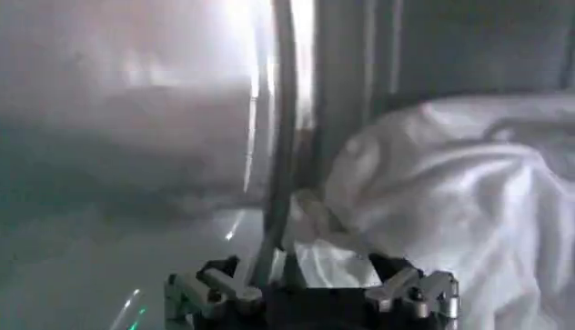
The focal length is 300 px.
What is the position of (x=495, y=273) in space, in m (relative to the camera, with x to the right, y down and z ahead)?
(0.136, 0.071, 0.195)

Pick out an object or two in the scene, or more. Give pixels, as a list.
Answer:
- clothes (450, 171)
- grey upright bar (282, 135)

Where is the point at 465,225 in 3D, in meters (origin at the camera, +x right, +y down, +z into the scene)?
(0.119, 0.040, 0.199)

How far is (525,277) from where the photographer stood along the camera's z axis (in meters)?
0.20

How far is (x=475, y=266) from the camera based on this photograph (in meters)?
0.20

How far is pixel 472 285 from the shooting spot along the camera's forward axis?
194 millimetres

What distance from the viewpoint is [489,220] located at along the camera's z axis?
19.7 cm

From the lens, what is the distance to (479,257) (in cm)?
19.5

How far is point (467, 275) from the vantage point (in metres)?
0.19

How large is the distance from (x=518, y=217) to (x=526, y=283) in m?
0.04

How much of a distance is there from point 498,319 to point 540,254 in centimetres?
5.2

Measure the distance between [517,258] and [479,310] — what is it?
1.67 inches

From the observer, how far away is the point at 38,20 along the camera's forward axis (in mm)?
135

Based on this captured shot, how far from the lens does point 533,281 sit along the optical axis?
0.647 feet

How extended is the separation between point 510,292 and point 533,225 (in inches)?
1.86
